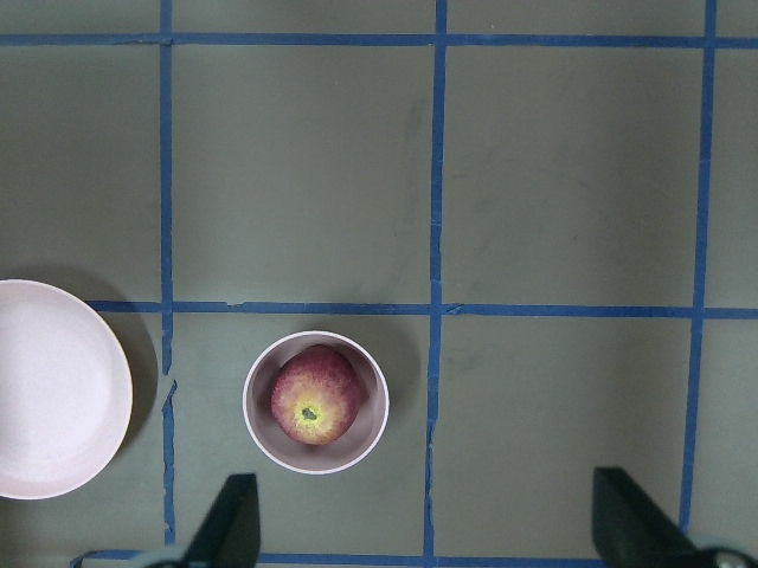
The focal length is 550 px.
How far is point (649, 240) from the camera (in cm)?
48.8
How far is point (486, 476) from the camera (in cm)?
50.5
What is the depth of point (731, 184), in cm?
48.4
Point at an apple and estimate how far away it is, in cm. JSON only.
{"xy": [315, 395], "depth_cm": 43.3}
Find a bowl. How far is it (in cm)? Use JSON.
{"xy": [357, 444], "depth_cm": 47.5}
